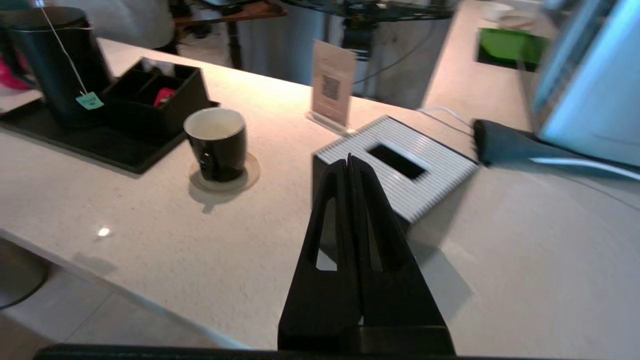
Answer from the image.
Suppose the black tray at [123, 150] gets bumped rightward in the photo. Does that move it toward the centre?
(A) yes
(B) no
(A)
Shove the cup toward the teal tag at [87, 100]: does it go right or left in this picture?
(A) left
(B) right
(A)
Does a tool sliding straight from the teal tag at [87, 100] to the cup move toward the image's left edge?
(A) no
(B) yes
(A)
